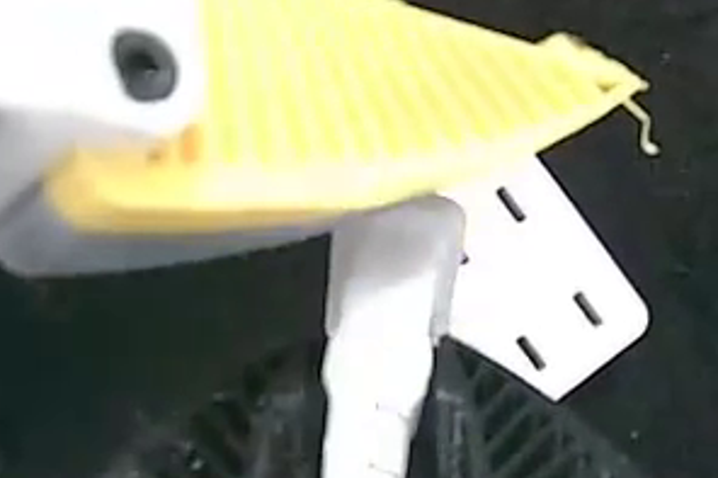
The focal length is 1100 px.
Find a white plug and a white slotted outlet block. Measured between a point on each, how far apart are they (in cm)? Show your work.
White plug: pixel (399, 253), depth ≈ 12.6 cm
White slotted outlet block: pixel (544, 302), depth ≈ 18.5 cm
Gap across the image ≈ 2.4 cm
Depth gap = 18.5 − 12.6 = 5.9 cm
Distance = √(gap across the image² + depth gap²) = √(2.4² + 5.9²) = 6.4 cm
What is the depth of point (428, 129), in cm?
9.8
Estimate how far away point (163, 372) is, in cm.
19.4
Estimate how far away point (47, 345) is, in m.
0.193
